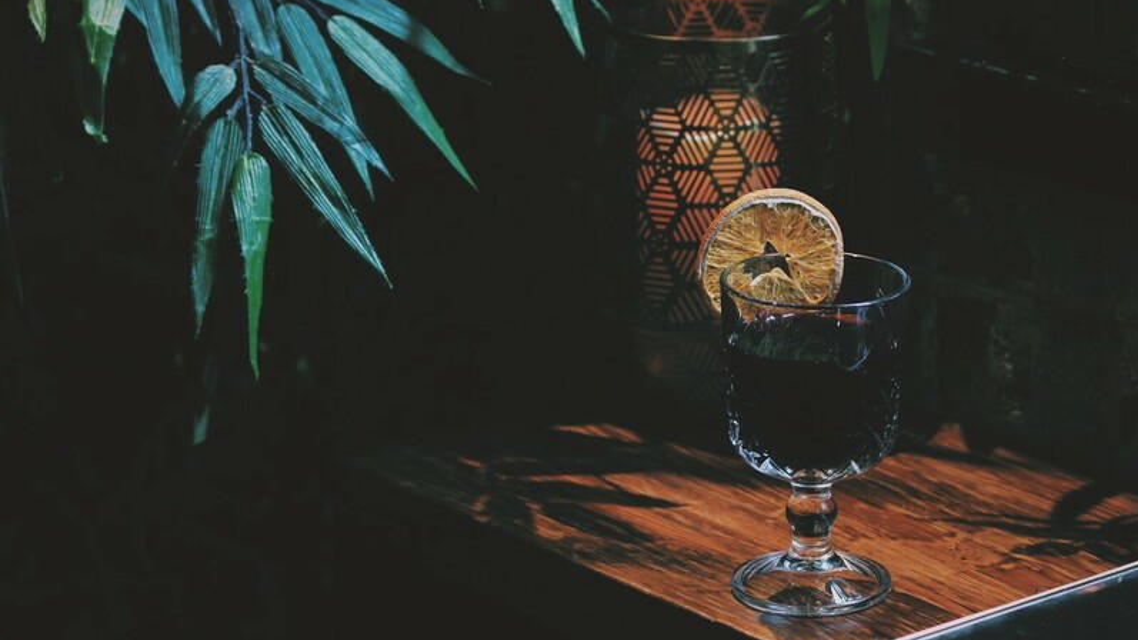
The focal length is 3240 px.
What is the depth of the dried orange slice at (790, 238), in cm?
150.3
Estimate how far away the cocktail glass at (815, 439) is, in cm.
148.4
